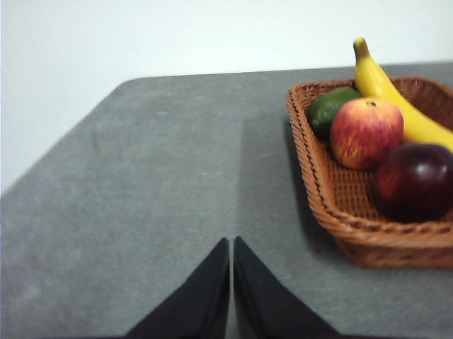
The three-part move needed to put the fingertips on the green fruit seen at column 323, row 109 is 105 millimetres to the right, 6 millimetres up and 270 millimetres forward.
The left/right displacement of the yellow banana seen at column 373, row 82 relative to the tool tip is 166 millimetres to the right.
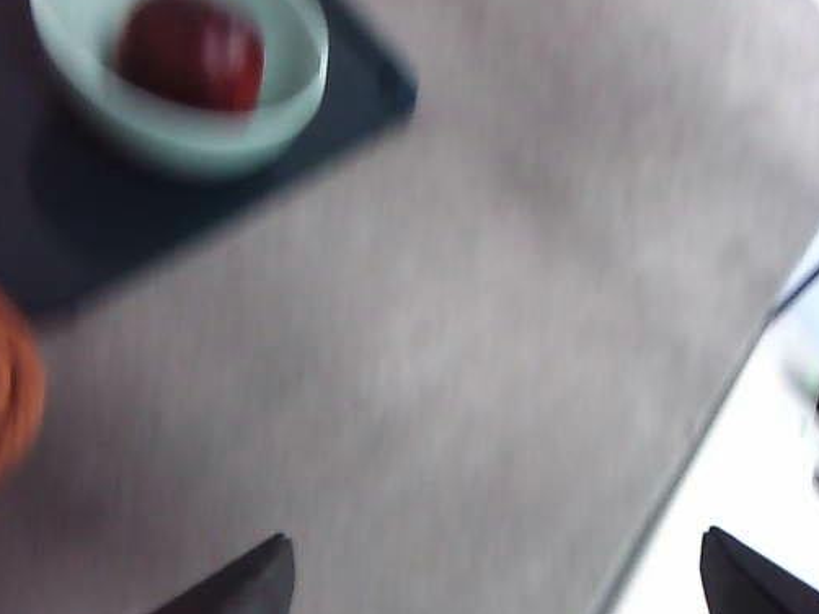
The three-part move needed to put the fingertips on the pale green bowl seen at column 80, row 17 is 190 millimetres to the left, 104 millimetres up and 264 millimetres forward.
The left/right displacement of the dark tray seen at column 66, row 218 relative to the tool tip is 188 millimetres to the left.
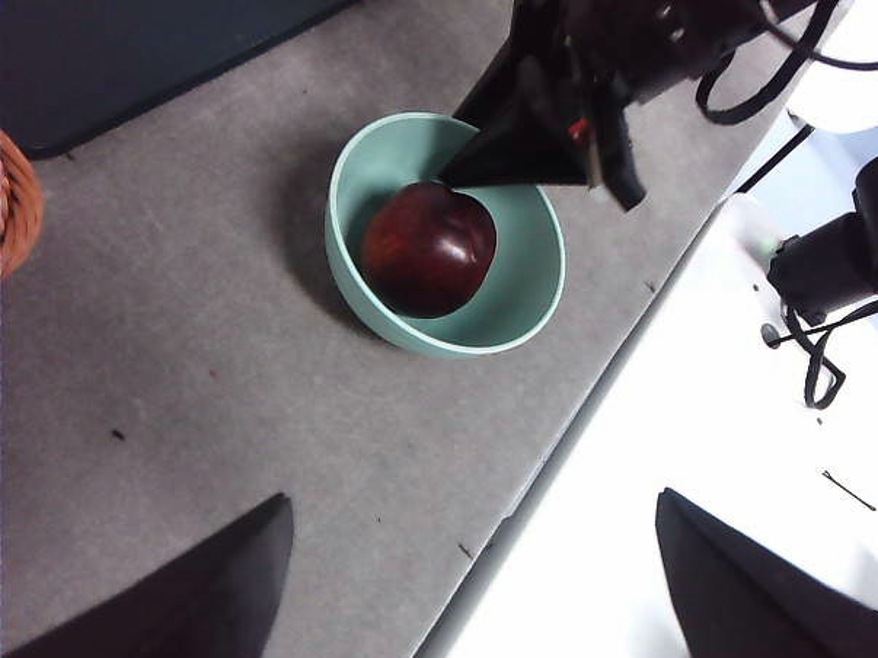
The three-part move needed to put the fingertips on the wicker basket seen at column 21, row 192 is 147 millimetres to the left, 44 millimetres up and 111 millimetres forward.
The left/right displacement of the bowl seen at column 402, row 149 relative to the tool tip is 38 millimetres to the left.
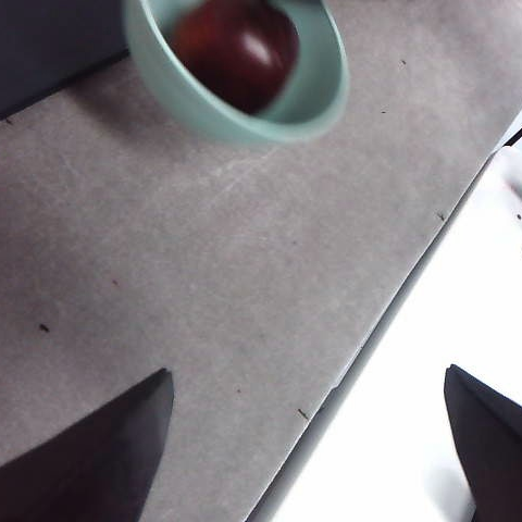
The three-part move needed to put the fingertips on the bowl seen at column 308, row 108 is 2 millimetres to the left, 53 millimetres up and 208 millimetres forward.
